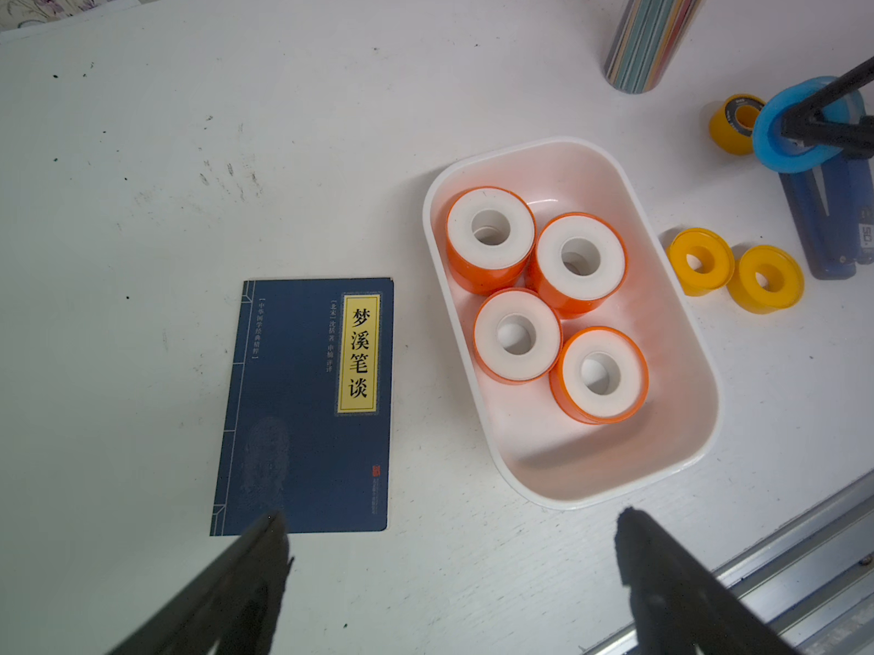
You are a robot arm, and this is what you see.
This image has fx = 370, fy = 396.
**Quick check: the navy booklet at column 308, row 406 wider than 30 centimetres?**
no

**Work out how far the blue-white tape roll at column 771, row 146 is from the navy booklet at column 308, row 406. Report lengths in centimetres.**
39.5 centimetres

